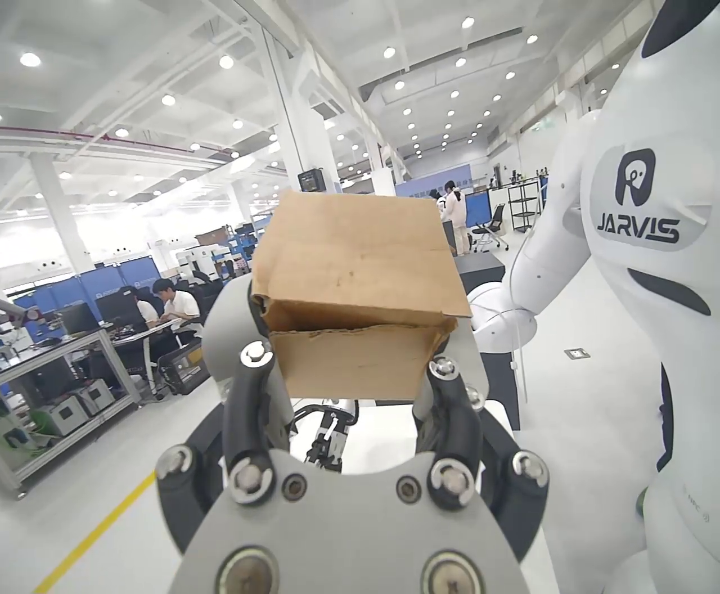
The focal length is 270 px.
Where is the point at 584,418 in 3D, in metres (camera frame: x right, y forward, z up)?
(1.227, 1.338, -0.620)

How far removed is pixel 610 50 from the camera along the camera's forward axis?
4.165 meters

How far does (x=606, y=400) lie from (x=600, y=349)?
1.859 ft

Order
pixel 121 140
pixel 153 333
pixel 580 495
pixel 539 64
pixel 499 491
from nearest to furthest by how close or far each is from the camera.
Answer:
pixel 499 491
pixel 580 495
pixel 153 333
pixel 121 140
pixel 539 64

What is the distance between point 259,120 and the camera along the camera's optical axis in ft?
17.629

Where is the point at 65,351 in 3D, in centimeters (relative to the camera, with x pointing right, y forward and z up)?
(-256.7, 224.2, -45.8)

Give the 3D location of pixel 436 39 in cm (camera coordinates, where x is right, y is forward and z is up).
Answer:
(147.7, 437.3, 452.7)

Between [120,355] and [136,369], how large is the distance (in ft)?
0.742

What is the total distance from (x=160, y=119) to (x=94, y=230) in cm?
262.4

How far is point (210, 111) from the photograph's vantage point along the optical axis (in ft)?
16.194

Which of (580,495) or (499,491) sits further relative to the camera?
(580,495)

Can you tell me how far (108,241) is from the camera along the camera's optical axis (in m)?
5.397

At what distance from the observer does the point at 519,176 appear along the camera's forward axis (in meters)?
6.273

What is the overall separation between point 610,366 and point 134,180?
8.324 m

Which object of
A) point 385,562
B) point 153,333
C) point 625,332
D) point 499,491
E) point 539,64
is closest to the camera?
point 385,562

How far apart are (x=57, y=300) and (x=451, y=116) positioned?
8.952m

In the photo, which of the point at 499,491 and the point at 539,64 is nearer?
the point at 499,491

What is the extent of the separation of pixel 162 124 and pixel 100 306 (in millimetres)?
4154

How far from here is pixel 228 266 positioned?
4887 mm

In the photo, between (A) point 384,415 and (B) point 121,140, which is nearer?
(A) point 384,415

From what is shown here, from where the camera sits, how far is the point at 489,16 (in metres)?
3.933

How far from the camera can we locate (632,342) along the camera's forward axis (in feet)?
5.707

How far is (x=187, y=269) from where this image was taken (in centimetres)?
433.1
